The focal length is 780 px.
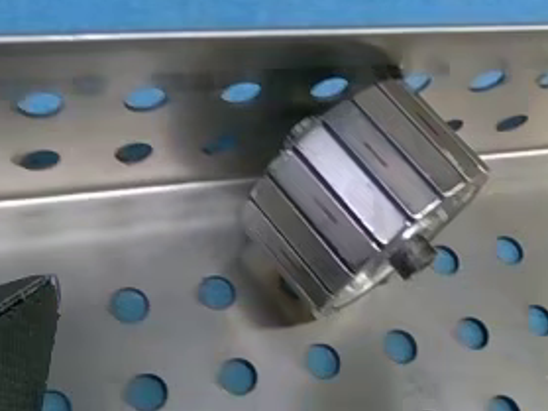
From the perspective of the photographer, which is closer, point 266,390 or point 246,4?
point 266,390

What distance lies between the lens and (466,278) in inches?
5.70

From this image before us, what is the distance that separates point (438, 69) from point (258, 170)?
3.5 cm

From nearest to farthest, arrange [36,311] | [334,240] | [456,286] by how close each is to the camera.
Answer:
[36,311]
[334,240]
[456,286]

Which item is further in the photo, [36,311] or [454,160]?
[454,160]

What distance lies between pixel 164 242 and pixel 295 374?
0.03m

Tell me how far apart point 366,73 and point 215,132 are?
2.6cm

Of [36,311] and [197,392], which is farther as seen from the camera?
[197,392]

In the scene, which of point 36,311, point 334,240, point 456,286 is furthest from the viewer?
point 456,286

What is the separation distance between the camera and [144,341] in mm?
121

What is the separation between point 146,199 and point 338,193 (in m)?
0.04

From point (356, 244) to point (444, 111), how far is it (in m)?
0.04

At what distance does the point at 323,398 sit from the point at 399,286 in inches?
1.03

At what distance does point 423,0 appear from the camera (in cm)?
17.6

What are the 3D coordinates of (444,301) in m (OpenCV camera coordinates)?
(0.031, 0.018, 0.141)

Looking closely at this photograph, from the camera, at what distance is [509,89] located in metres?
0.14

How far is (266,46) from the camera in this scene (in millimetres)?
111

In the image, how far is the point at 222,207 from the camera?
0.449ft

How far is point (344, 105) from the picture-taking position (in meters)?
0.12

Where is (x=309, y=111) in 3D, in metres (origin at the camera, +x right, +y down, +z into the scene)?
(0.006, -0.015, 0.128)

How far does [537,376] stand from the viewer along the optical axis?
0.14 meters

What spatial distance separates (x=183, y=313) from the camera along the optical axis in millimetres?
125

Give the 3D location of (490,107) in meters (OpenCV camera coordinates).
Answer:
(0.039, -0.018, 0.143)
